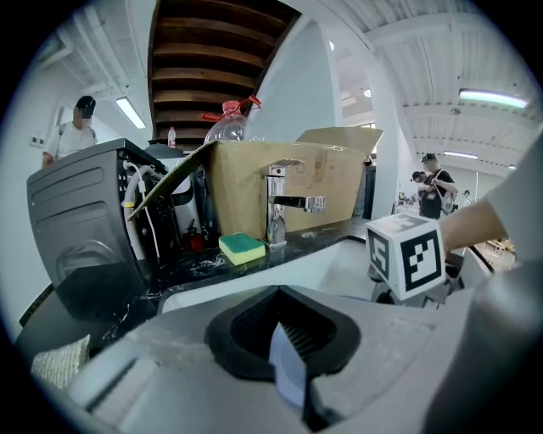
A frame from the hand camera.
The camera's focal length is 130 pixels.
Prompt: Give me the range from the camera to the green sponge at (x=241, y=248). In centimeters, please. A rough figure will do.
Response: Its depth is about 22 centimeters.

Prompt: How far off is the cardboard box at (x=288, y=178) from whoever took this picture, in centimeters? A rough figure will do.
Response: 31 centimeters from the camera.

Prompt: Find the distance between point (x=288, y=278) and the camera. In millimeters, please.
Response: It's roughly 250 millimeters from the lens.

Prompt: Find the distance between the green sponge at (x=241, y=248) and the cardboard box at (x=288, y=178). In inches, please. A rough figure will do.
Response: Around 8 inches, point to point.

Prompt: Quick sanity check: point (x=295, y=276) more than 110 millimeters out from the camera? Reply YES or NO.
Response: YES

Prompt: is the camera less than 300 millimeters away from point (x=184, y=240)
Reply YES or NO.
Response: NO

